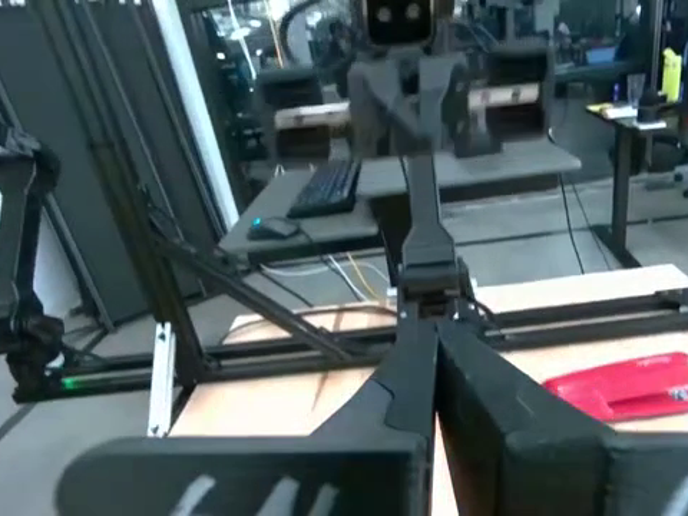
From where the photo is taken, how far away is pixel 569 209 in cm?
305.6

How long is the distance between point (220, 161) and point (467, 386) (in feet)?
11.730

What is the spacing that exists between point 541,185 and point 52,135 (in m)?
2.651

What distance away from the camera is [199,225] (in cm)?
326.2

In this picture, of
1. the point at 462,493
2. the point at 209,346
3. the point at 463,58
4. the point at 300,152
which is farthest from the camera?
the point at 209,346

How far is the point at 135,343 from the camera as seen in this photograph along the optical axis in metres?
2.585

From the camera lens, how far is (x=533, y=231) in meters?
2.880

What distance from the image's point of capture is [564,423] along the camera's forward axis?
0.189 feet

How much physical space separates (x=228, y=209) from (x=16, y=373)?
2860 mm

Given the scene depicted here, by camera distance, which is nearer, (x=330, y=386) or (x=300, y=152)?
(x=300, y=152)

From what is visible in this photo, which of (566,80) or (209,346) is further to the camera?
(566,80)

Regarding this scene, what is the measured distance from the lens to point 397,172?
102.2 cm

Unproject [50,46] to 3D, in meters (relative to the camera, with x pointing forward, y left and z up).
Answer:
(0.531, 0.313, 0.227)

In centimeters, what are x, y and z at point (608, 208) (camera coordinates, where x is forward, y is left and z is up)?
(295.4, -178.4, 33.5)

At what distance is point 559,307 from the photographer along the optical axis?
2.130ft

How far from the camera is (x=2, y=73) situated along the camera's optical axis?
255.1cm

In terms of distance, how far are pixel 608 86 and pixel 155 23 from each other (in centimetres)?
303.8

